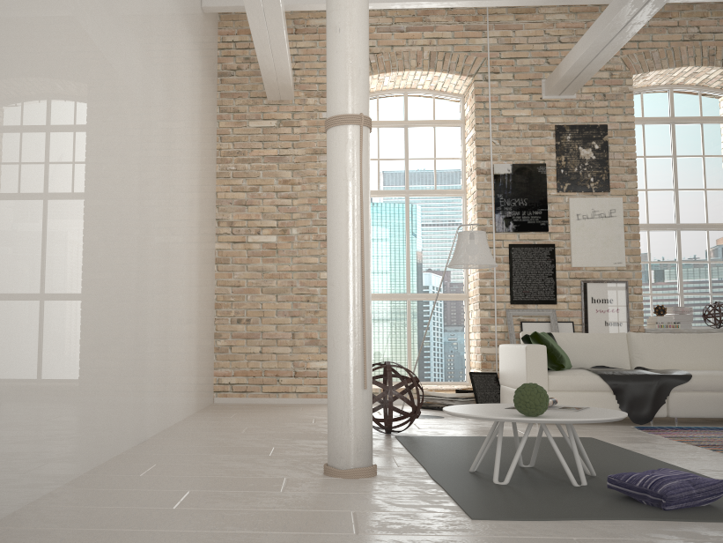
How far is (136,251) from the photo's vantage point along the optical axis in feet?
16.9

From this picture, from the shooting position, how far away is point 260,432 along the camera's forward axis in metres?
5.99

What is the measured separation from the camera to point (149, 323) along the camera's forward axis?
5.55m

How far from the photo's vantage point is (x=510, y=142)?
917 cm

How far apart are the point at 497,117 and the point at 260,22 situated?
3416mm

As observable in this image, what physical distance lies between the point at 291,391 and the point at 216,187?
8.18 feet

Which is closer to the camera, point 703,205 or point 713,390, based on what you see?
point 713,390

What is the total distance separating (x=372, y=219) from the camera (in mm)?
9720

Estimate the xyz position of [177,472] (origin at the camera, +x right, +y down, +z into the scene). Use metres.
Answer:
(-0.98, 1.07, 4.11)

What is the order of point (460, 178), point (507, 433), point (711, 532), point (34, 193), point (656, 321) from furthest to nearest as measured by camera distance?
point (460, 178), point (656, 321), point (507, 433), point (34, 193), point (711, 532)

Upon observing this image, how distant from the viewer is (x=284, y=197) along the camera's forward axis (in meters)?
9.00

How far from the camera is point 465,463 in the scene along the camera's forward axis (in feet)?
15.0

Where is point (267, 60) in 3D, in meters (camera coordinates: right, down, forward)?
(-0.94, -2.11, 7.78)

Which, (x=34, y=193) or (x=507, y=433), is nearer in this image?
(x=34, y=193)

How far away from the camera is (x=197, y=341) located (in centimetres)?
767

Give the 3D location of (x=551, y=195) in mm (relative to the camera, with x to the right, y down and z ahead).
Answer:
(2131, -864, 9129)

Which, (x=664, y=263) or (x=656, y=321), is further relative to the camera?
(x=664, y=263)

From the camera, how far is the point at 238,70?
9.11 meters

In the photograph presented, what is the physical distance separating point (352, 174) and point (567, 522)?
1999 millimetres

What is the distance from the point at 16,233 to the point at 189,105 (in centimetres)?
434

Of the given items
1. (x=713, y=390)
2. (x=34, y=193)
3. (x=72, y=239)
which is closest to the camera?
(x=34, y=193)

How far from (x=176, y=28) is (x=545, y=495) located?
192 inches

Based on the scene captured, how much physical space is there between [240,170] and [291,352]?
7.12 feet
